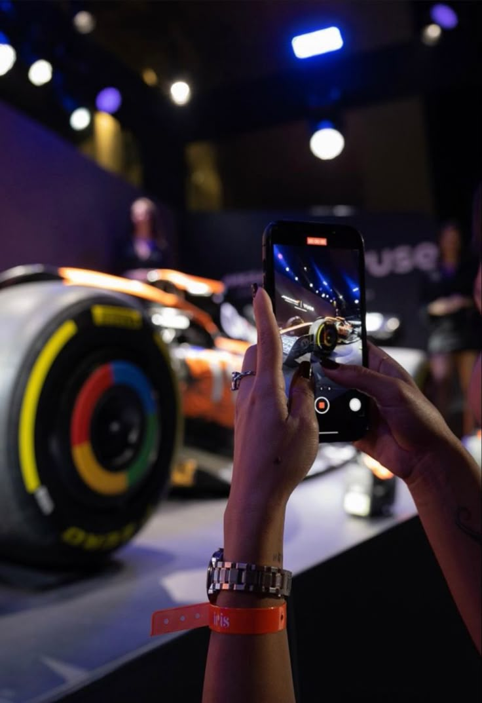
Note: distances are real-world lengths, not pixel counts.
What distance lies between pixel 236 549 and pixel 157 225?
2.77 metres

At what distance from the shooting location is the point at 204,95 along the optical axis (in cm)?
371

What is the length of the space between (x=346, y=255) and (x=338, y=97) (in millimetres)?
3436

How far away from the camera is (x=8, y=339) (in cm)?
121

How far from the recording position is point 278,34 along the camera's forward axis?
7.22 feet

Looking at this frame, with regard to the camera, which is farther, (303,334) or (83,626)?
(83,626)

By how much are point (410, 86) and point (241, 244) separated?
155cm

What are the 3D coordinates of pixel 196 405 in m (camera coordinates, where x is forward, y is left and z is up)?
(2.10, 0.15, -0.18)

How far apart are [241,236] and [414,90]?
5.02 feet

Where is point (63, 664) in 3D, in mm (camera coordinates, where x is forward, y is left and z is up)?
(895, 250, -440)

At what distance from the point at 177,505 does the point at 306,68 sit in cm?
265

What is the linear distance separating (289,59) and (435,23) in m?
1.96

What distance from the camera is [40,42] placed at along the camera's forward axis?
2.03 metres

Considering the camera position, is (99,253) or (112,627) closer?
(112,627)

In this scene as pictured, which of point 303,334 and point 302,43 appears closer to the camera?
point 303,334

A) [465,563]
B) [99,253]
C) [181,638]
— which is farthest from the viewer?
[99,253]

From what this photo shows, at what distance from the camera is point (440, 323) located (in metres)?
3.35

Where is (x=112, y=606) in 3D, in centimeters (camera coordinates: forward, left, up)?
(116, 23, -46)

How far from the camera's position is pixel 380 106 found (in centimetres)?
526

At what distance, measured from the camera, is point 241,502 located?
52 centimetres

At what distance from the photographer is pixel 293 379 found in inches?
21.8

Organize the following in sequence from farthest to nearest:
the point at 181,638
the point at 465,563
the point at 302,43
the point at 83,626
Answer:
the point at 302,43 → the point at 83,626 → the point at 181,638 → the point at 465,563

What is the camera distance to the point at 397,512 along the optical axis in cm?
166
